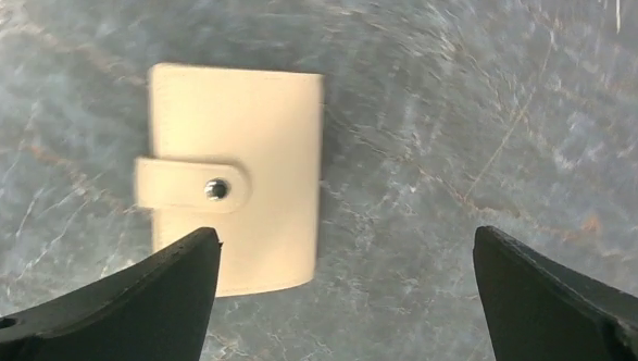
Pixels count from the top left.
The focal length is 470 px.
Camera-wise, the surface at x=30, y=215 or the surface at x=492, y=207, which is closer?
The surface at x=30, y=215 is nearer.
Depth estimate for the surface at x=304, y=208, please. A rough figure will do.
234 millimeters from the camera.
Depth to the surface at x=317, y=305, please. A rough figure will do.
264 millimeters.
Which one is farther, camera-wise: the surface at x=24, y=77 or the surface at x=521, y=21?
The surface at x=521, y=21 is the more distant one.
